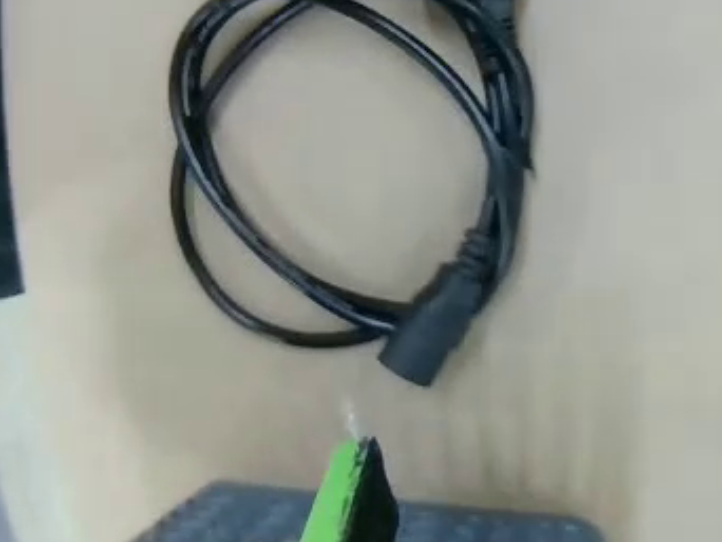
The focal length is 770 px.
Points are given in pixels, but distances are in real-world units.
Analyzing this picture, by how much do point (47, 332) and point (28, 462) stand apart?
154.4cm

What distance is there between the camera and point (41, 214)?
1.216 ft

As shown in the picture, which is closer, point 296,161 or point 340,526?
point 340,526

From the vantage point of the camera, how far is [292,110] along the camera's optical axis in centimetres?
31.1

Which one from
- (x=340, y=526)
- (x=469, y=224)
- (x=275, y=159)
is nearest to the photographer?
(x=340, y=526)

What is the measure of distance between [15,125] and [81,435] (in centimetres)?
16.6

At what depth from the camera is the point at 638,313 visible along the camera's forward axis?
280mm

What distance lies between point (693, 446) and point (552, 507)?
0.066 metres

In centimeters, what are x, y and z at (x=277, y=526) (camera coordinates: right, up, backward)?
(-3.8, -10.9, -31.8)

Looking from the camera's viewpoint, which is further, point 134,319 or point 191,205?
point 134,319

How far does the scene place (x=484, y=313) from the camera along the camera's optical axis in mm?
302

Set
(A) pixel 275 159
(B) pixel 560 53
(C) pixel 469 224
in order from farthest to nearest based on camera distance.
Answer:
1. (A) pixel 275 159
2. (C) pixel 469 224
3. (B) pixel 560 53

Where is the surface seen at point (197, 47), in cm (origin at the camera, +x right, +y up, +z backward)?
(-6.9, 9.1, -30.3)

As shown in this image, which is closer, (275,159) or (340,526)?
(340,526)

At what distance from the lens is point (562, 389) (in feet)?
0.976

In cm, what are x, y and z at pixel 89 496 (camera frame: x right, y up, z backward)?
(-15.6, -12.5, -40.4)

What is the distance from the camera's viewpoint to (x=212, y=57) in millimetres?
317

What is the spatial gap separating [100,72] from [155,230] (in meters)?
0.079

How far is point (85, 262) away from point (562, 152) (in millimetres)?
234

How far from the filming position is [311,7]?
29.9 cm

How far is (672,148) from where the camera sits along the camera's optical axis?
0.863 feet

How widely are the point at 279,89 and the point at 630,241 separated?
0.505 feet

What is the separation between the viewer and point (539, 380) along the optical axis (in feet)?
0.983
